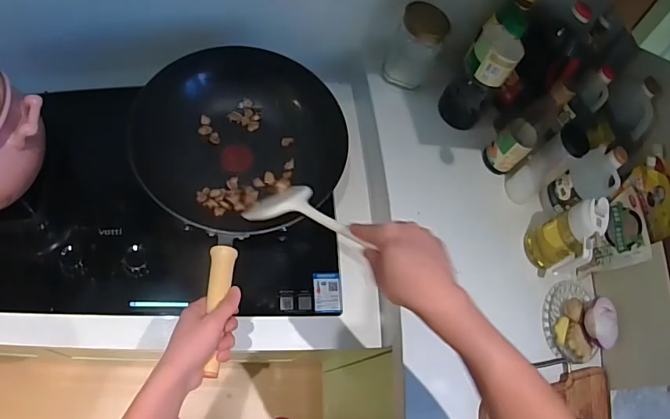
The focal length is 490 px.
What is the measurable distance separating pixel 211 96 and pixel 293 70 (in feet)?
0.481

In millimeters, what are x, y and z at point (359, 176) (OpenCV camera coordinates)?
(46, -61, 901)

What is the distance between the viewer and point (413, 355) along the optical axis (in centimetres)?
70.9

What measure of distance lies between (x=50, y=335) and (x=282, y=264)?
0.418m

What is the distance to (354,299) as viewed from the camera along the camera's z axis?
2.599 feet

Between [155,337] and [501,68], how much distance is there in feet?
2.320

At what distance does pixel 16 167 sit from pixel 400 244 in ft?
1.783

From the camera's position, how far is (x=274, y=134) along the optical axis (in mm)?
792

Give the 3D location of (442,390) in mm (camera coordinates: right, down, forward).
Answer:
(178, 266, 701)

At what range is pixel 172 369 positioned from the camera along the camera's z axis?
18.61 inches

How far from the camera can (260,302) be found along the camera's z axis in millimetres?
761

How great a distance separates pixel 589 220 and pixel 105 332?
78.7cm

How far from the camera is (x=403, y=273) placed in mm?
457

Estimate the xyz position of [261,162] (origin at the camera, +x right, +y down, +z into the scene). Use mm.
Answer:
(-116, -75, 771)

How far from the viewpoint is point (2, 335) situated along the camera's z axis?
646 mm

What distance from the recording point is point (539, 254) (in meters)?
0.832

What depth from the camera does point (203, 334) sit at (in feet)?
1.675
